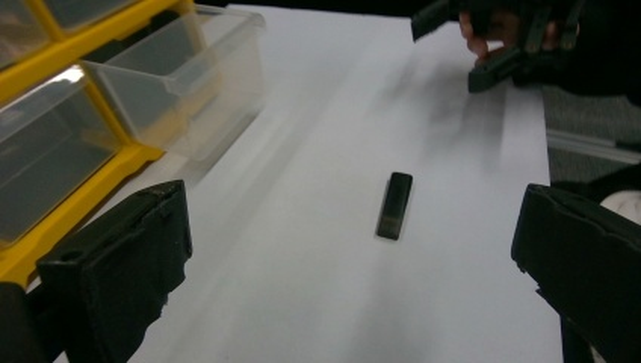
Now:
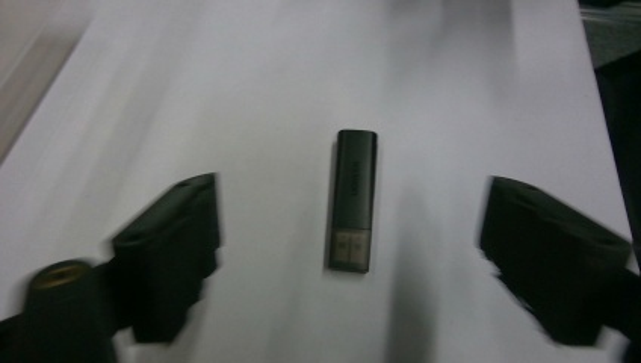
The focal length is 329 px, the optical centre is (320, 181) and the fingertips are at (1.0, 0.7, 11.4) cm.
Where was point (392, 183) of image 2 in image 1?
[418, 203]
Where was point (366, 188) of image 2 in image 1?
[403, 200]
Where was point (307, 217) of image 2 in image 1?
[368, 211]
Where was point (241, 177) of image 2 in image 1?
[335, 189]
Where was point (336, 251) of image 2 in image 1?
[382, 226]
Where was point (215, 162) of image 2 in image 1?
[322, 180]
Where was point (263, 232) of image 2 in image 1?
[344, 215]
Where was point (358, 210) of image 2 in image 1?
[397, 209]
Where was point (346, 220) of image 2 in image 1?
[390, 212]
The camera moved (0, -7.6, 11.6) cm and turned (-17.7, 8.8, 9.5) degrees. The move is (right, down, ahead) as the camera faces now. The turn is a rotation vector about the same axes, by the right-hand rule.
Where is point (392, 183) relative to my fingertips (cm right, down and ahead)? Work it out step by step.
Same point in image 1: (418, 203)
Lens distortion: small
Without the rotation = (418, 203) rotated by (17.7, -8.8, -9.5) degrees = (361, 88)
Parallax in y = 88 - 183 = -95 px
Pixels from centre = 88 - 181 = -93 px
Depth = (focal length * move down - pixels from centre * move ahead) / parallax = (329 * (-7.6) - (-93) * 11.6) / (-95) = (-2500.4 - (-1078.8)) / (-95) = -1421.6 / (-95) = 15.0 cm
Right of the camera = (x - centre x) * depth / focal length = (392 - 320) * 15.0 / 329 = 3.3 cm
Down from the camera = (y - centre y) * depth / focal length = (183 - 181) * 15.0 / 329 = 0.1 cm
Offset = (right, down, depth) - fingertips = (3.3, 0.1, 15.0) - (1.0, 0.7, 11.4) = (2.3, -0.6, 3.6) cm
Is that point where the fingertips would close? no
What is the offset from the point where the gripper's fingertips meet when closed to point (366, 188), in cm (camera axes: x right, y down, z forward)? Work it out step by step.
Same point in image 1: (403, 200)
Lens distortion: small
Without the rotation = (403, 200) rotated by (17.7, -8.8, -9.5) degrees = (346, 88)
Parallax in y = 88 - 188 = -100 px
Pixels from centre = 88 - 181 = -93 px
Depth = (focal length * move down - pixels from centre * move ahead) / parallax = (329 * (-7.6) - (-93) * 11.6) / (-100) = (-2500.4 - (-1078.8)) / (-100) = -1421.6 / (-100) = 14.2 cm
Right of the camera = (x - centre x) * depth / focal length = (366 - 320) * 14.2 / 329 = 2.0 cm
Down from the camera = (y - centre y) * depth / focal length = (188 - 181) * 14.2 / 329 = 0.3 cm
Offset = (right, down, depth) - fingertips = (2.0, 0.3, 14.2) - (1.0, 0.7, 11.4) = (1.0, -0.4, 2.8) cm
Is that point where the fingertips would close? no
